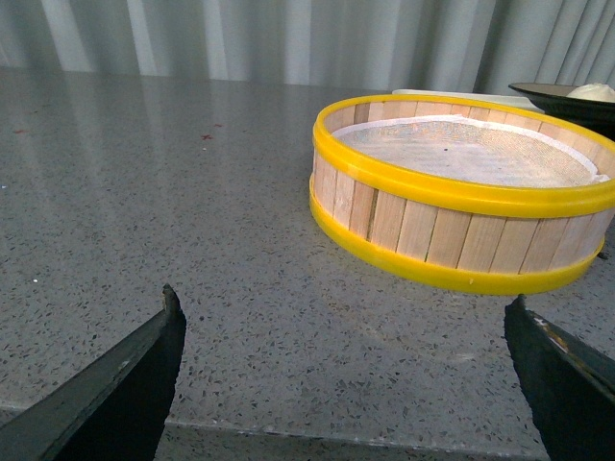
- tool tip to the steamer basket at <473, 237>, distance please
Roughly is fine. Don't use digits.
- Five inches.
